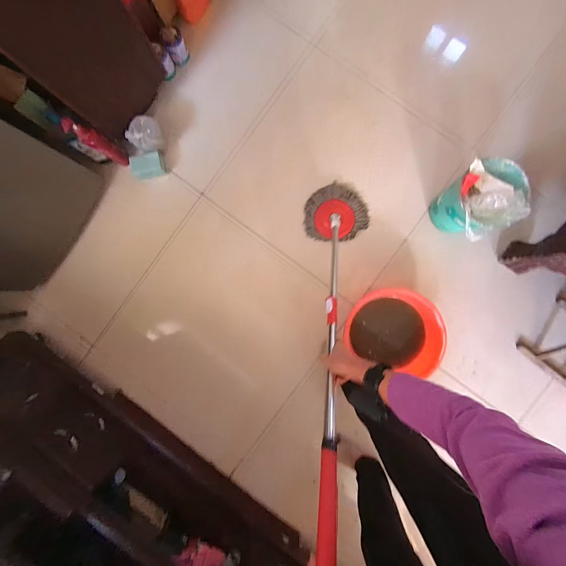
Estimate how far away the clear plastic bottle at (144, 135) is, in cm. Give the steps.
Edge pixels: (124, 136), (163, 136)
Actual span ≈ 15.9 cm
Apparent span = 163 − 124 = 39 px
Focal length ≈ 250 px
Depth = focal length × actual span / apparent span = 250 × 15.9 / 39 = 101.9 cm
